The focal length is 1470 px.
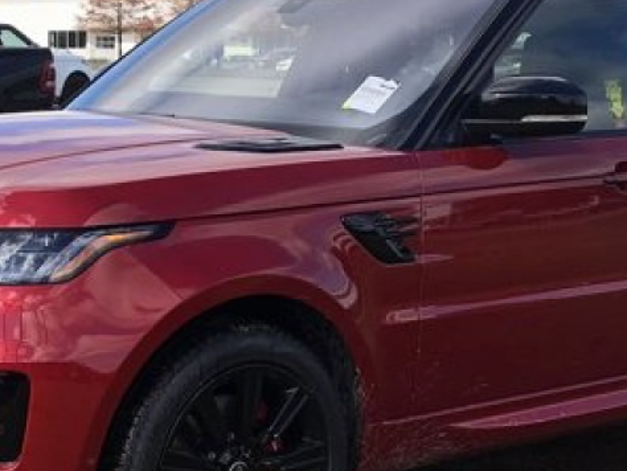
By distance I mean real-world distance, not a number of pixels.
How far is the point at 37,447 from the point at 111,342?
31 centimetres

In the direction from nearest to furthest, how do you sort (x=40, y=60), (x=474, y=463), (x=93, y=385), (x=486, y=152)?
(x=93, y=385), (x=486, y=152), (x=474, y=463), (x=40, y=60)

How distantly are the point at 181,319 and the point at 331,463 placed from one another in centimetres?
67

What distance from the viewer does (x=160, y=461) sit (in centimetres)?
368

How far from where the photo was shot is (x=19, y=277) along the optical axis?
3.45 meters

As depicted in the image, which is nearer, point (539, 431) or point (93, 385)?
point (93, 385)

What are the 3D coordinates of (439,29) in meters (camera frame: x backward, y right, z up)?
(-4.59, 0.39, 0.64)

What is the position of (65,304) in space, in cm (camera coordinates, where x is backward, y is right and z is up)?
(-346, -59, -16)

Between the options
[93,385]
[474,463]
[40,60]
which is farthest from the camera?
[40,60]

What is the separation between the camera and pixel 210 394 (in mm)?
3775

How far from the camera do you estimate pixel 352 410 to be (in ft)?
13.5

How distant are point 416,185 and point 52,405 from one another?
1.26 metres

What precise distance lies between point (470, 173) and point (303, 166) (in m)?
0.60

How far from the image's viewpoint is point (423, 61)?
14.8 ft

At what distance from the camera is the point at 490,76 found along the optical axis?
4.49m

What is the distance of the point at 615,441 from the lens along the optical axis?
19.7ft

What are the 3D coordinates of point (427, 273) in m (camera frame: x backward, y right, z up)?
(-4.18, 0.33, -0.11)

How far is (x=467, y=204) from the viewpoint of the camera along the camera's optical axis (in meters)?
4.27

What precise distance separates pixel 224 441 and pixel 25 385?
0.60 meters

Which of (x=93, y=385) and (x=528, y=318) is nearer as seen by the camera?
(x=93, y=385)

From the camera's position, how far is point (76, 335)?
347cm

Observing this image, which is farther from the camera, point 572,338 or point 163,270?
point 572,338

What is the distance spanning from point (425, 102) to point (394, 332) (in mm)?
715
